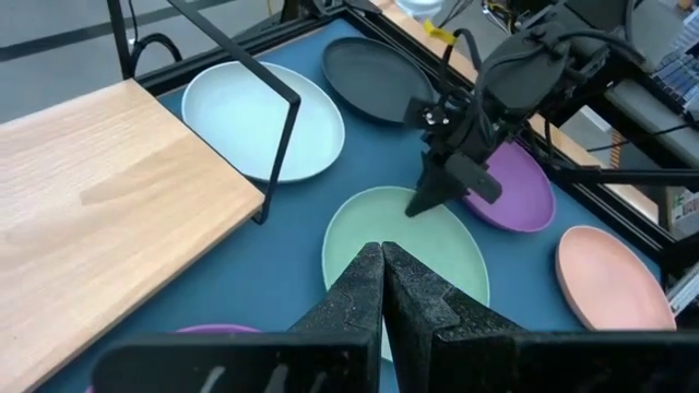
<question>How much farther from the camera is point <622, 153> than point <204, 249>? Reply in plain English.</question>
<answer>The depth gap between point <204, 249> and the farther point <622, 153> is 18.8 in.</answer>
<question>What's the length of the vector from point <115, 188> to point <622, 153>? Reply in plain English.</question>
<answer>Point <622, 153> lies at a distance from point <115, 188> of about 36.9 in.</answer>
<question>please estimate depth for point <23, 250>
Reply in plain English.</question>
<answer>From the viewpoint of this photo, point <23, 250> is 9.9 in away.</answer>
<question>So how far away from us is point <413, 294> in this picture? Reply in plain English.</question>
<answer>The depth of point <413, 294> is 2.8 in.</answer>
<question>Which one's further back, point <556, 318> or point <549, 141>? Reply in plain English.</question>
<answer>Of point <556, 318> and point <549, 141>, the more distant from the viewpoint is point <549, 141>.</answer>
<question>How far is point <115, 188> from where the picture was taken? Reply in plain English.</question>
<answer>Point <115, 188> is at a depth of 11.8 in.</answer>
